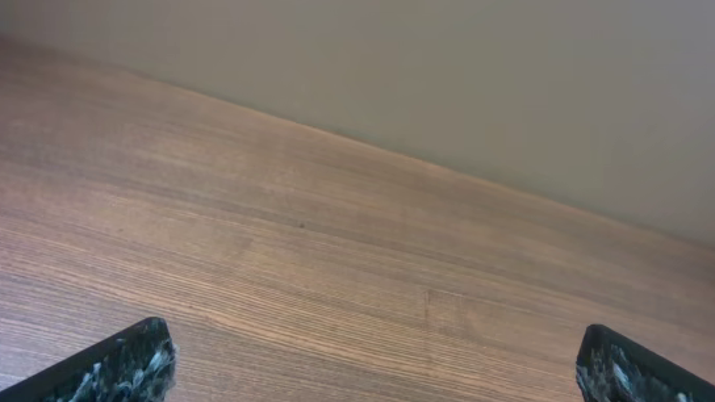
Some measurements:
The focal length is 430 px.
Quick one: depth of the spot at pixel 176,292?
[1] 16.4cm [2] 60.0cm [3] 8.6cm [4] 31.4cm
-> 4
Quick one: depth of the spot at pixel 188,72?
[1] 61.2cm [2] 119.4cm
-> 1
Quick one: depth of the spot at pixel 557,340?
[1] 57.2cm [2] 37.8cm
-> 2
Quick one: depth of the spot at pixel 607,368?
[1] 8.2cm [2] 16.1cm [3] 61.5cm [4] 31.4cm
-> 1
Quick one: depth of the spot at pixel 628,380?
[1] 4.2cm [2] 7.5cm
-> 2
